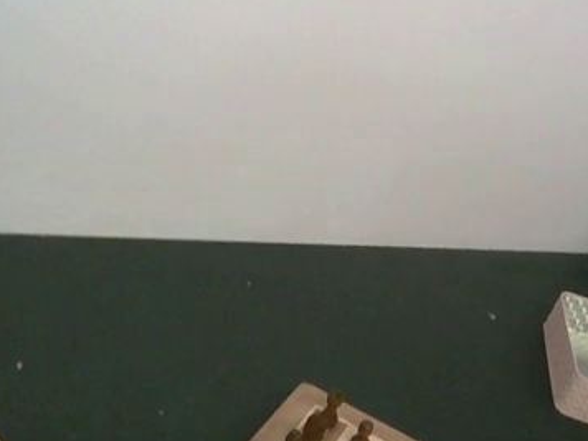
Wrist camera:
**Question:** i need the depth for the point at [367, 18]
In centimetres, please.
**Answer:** Depth: 71 cm.

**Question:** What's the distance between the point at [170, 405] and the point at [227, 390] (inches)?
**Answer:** It's about 2 in.

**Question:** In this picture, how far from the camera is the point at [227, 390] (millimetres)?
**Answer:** Approximately 566 mm.

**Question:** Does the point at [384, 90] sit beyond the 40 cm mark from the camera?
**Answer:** Yes.

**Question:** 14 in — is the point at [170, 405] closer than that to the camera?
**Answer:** No.

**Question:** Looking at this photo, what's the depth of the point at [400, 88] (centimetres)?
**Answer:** Close to 77 cm.

